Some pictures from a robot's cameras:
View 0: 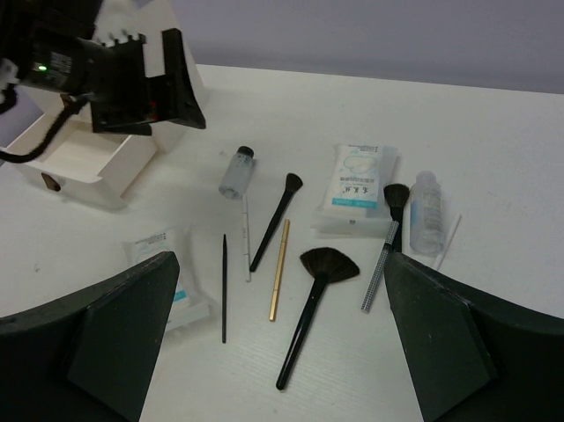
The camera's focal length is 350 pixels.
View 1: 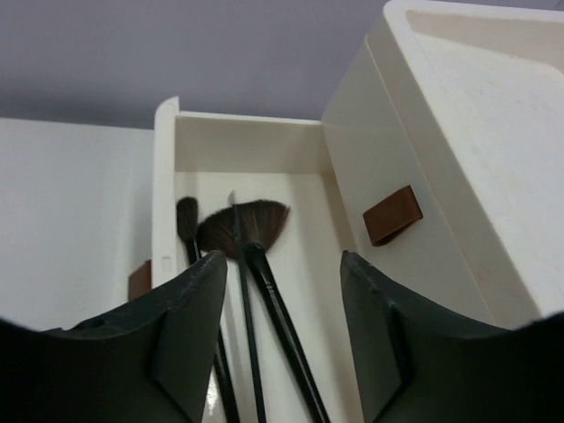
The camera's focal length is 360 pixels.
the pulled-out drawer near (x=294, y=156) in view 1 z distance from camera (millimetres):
320
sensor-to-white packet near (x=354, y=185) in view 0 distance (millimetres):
487
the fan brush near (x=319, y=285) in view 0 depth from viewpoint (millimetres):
446
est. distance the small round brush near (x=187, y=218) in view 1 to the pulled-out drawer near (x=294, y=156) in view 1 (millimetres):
110
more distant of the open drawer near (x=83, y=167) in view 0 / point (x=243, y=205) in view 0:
open drawer near (x=83, y=167) in view 0
